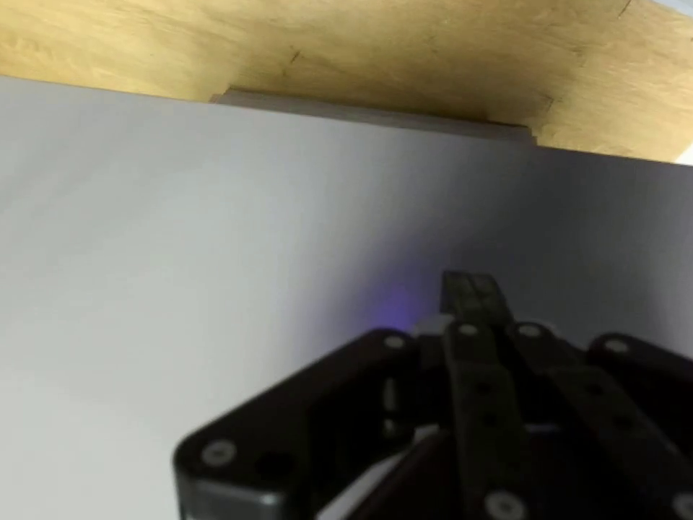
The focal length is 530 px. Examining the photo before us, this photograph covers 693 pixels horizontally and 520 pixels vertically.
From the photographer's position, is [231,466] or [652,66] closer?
[231,466]

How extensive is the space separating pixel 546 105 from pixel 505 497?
0.651 m

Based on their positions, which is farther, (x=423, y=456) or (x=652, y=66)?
(x=652, y=66)

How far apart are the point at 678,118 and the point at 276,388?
0.685 m

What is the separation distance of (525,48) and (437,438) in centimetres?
59.1

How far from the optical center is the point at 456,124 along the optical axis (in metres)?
0.675

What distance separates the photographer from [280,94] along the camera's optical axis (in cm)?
70.7

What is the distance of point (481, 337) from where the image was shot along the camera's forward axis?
123 millimetres

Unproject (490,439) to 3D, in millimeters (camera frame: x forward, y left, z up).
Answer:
(82, -23, -28)

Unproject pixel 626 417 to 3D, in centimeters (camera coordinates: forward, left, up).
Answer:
(8.8, -4.8, -2.7)

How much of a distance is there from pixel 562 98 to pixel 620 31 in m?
0.094

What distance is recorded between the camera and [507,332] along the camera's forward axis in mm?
126

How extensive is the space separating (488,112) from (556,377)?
617 mm

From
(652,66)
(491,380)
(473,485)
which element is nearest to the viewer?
(473,485)

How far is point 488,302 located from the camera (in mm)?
143

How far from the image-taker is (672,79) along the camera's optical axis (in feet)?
1.917

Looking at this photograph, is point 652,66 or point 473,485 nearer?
point 473,485

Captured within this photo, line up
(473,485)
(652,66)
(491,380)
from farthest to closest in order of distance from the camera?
(652,66) > (491,380) > (473,485)

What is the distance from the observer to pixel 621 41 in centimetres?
56.1

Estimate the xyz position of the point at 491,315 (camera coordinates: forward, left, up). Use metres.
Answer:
(0.137, -0.038, -0.014)

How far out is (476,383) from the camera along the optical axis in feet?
0.321

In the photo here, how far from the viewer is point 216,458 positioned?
3.35 inches
